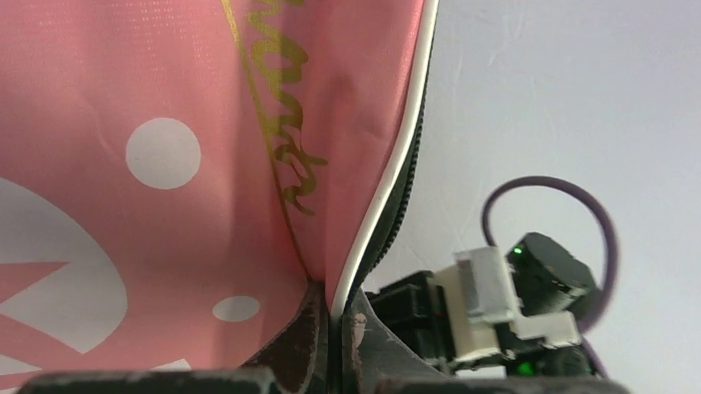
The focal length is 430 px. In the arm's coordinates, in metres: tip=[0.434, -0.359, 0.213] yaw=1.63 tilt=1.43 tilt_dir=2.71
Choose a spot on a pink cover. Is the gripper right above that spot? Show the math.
Pink cover: pixel (120, 115)
Going straight down, the gripper lands at: (228, 292)
Gap right in the picture ≈ -0.043 m
Gap up in the picture ≈ 0.054 m
Picture right, in the arm's axes = (cos(yaw), sin(yaw)) = (cos(1.63), sin(1.63)) = (-0.059, 0.998)
Picture up, in the arm's axes = (-sin(yaw), cos(yaw)) = (-0.998, -0.059)
Move = gap right × picture right + gap up × picture up = -0.043 × (-0.059, 0.998) + 0.054 × (-0.998, -0.059) = (-0.051, -0.046) m
Goal = tip + move = (0.434, -0.359) + (-0.051, -0.046) = (0.383, -0.405) m
Length of the move = √((-0.051)² + (-0.046)²) = 0.069 m
Lined up (within 0.02 m)? 0.069 ≥ 0.02, so no
